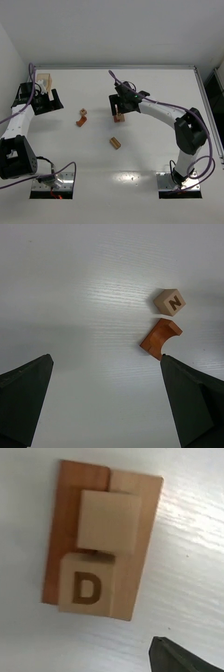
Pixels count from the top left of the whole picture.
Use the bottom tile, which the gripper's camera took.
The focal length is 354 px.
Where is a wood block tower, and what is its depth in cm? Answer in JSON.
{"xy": [101, 546], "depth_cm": 18.4}
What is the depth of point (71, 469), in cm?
20.5
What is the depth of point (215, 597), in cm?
22.6
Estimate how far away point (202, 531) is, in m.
0.217
